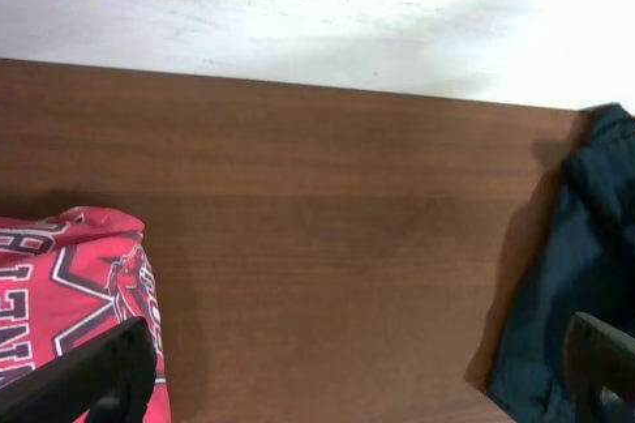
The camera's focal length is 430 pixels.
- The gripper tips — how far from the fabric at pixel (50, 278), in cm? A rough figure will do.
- Around 31 centimetres.
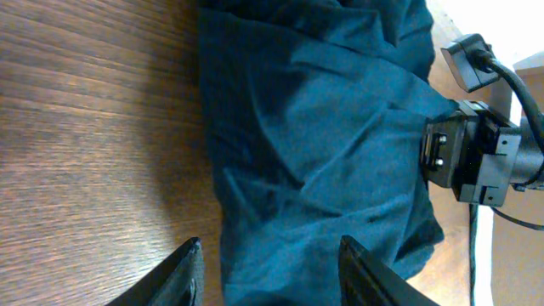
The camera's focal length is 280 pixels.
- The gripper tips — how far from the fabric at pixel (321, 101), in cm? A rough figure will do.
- Around 8 centimetres.
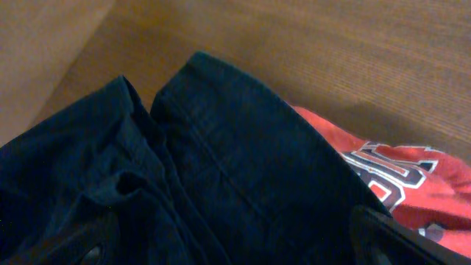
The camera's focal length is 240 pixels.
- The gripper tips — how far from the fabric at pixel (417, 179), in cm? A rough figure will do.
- Around 11 centimetres.
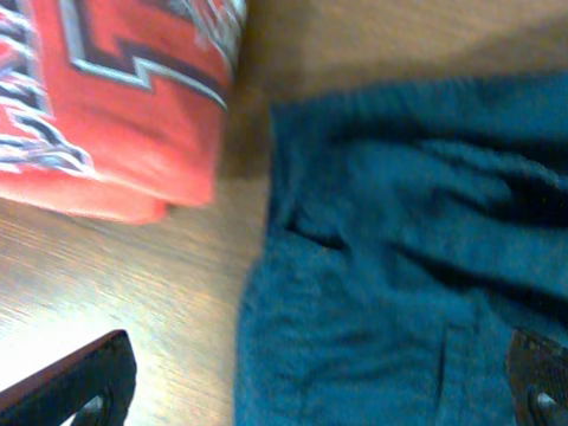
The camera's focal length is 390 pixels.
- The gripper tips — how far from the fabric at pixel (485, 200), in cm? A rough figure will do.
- Around 13 centimetres.
